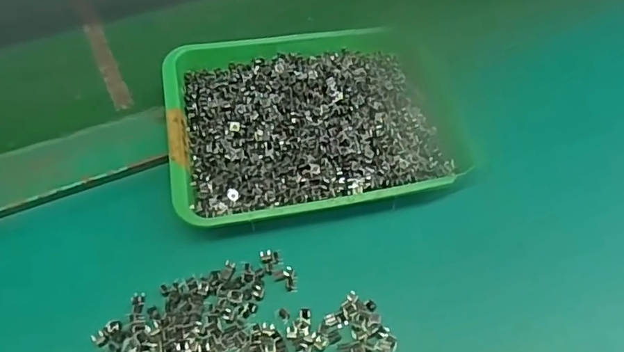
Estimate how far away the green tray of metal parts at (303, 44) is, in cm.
40.2
